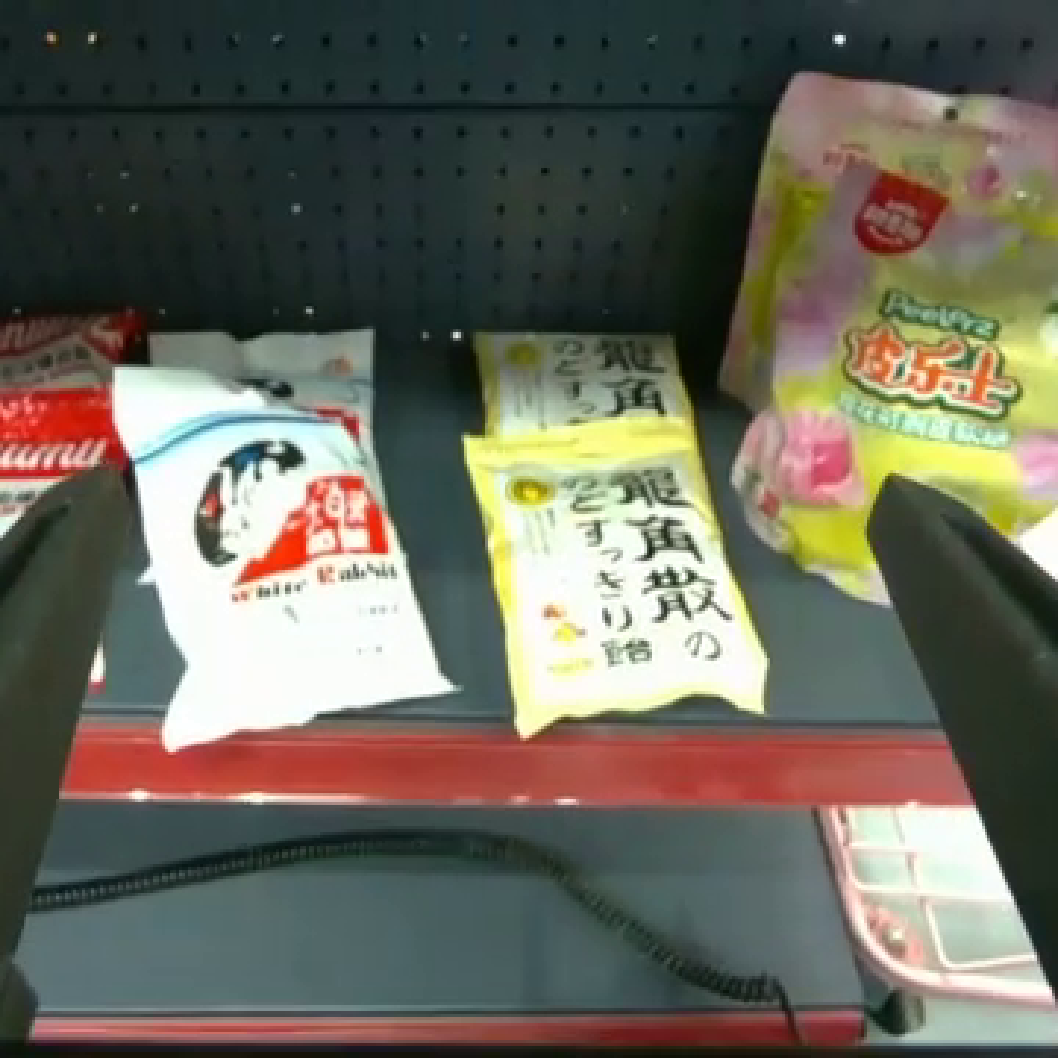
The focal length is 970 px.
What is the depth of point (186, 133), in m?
0.504
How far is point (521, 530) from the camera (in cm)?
48.4
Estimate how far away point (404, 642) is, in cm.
43.8
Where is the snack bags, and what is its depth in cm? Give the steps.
Position in the image: (289, 530)
Endpoints: (148, 559), (387, 510)
Span in the image = sqrt((387 - 148)**2 + (559 - 510)**2) = 244 px
Real span ~ 11.5 cm
Distance from the camera = focal length * real span / span in the image = 970 * 11.5 / 244 = 45.7 cm
